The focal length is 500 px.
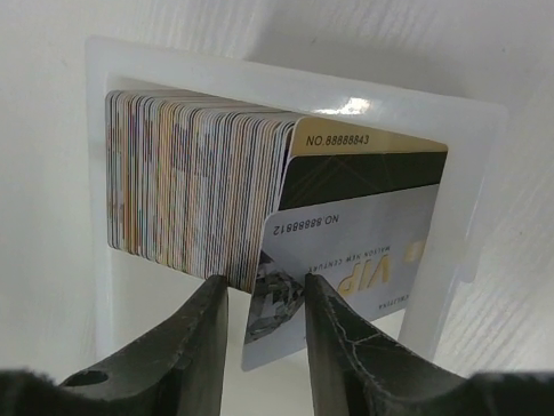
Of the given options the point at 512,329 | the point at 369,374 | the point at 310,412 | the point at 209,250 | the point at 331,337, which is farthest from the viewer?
the point at 310,412

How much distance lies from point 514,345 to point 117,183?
0.168m

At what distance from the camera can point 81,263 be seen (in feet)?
0.990

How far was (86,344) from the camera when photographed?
326mm

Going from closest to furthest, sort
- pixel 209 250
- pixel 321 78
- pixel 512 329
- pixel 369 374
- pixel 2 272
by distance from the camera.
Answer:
pixel 369 374 → pixel 209 250 → pixel 321 78 → pixel 512 329 → pixel 2 272

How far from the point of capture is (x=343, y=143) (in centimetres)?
14.0

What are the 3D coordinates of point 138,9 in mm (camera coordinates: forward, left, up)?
(229, 63, 91)

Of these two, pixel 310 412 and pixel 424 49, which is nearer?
pixel 424 49

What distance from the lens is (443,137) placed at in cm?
16.9

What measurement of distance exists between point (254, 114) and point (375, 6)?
3.19 inches

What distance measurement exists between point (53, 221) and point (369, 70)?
0.213 meters

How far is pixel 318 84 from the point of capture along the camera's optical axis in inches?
7.01

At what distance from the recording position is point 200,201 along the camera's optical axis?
145 millimetres

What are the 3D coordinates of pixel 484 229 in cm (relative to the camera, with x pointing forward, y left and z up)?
(19.2, -8.1, -0.8)

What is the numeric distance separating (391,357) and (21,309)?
33.4 centimetres

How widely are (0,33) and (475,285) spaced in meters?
0.274

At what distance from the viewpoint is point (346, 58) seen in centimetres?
19.6

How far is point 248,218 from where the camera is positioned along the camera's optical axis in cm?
13.7

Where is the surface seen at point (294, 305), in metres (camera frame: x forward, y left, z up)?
(0.146, -0.005, -0.029)

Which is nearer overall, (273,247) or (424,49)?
(273,247)

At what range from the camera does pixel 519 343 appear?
0.200m

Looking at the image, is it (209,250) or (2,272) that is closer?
(209,250)

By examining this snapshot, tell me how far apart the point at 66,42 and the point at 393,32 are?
6.52 inches
